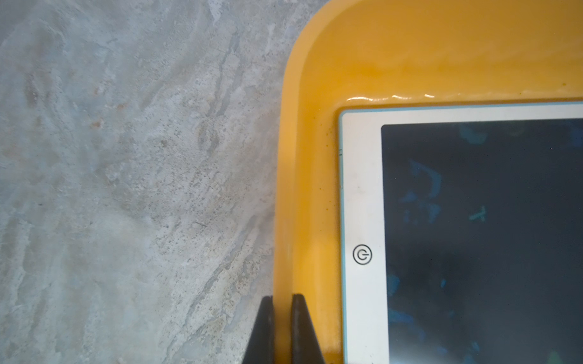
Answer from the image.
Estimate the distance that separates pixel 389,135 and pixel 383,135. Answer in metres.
Somewhere around 0.004 m.
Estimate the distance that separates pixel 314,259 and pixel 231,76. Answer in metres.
Somewhere around 0.148 m.
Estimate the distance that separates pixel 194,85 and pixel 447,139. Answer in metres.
Somewhere around 0.191 m.
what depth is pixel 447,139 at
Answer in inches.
The depth is 5.7 in.
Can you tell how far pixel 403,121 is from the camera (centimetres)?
It's roughly 14.7 cm from the lens.
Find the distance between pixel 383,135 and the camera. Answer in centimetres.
Pixel 383,135 sits about 14.8 cm away.
